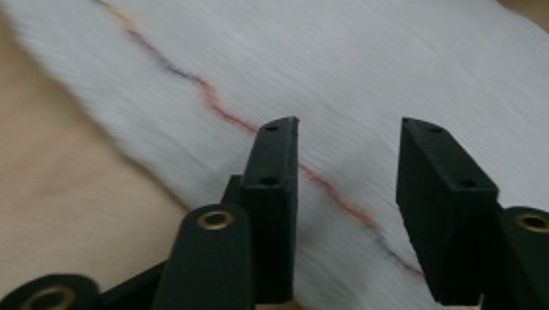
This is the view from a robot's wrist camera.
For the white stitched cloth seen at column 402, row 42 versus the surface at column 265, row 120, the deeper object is the white stitched cloth seen at column 402, row 42.
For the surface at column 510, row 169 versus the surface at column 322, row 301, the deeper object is the surface at column 510, row 169.
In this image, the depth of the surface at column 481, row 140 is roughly 5.4 inches.
